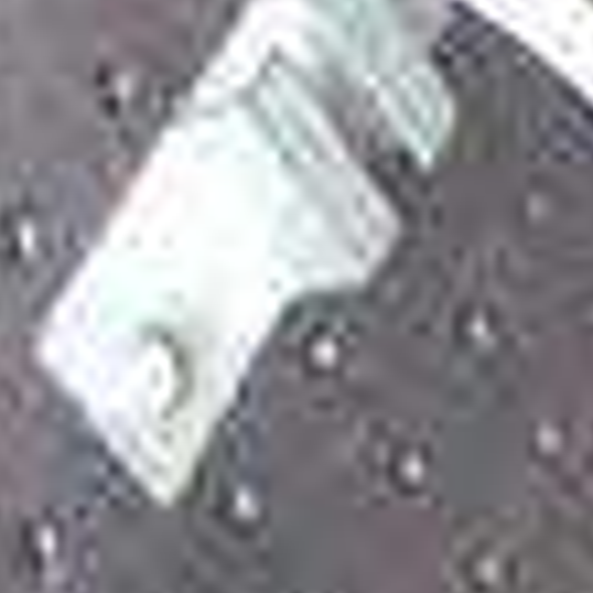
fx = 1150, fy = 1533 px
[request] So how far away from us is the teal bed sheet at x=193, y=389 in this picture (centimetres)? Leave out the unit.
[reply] no teal bed sheet in view
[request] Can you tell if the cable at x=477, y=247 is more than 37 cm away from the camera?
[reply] not visible
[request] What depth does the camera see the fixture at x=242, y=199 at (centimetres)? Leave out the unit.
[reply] 19
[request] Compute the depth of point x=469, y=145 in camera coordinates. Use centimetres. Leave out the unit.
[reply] 22
